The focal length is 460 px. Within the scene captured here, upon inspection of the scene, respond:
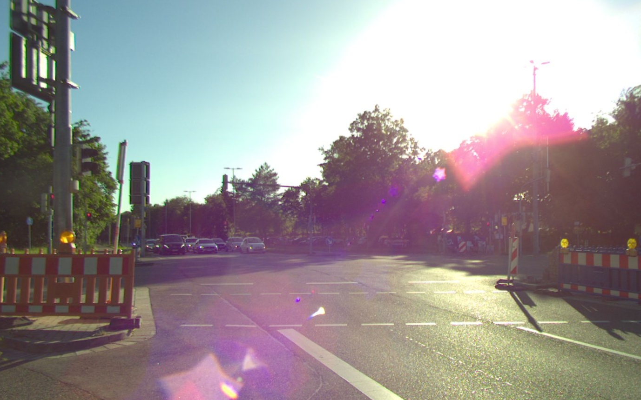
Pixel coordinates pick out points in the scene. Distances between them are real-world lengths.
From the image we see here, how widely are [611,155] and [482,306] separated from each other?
4459 centimetres

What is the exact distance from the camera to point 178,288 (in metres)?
13.2

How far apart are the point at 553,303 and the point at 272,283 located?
8.03 m

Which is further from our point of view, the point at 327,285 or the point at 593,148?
the point at 593,148

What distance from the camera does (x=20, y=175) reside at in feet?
144

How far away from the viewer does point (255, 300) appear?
34.1 feet

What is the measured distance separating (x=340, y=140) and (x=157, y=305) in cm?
5022

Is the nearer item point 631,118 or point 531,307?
point 531,307

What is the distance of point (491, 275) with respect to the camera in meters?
16.3

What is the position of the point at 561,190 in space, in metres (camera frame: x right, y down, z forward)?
(24.63, -0.99, 45.84)

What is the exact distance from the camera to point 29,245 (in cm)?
4395

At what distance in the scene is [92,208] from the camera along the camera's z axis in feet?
176

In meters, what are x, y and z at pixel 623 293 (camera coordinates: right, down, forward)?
(5.94, 1.78, 8.61)

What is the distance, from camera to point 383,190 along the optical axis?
58.5m

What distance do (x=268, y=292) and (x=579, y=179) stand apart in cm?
4242

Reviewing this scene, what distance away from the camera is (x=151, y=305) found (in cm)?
972

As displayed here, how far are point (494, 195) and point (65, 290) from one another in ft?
153

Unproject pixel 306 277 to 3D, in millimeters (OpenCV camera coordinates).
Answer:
(-460, 2613, 15948)

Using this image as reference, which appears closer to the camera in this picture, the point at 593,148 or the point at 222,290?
the point at 222,290

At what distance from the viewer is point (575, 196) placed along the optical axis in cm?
4522

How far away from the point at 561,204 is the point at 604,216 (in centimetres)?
404

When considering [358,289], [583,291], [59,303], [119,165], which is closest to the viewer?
[119,165]

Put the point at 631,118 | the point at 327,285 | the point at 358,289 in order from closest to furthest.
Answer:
the point at 358,289
the point at 327,285
the point at 631,118
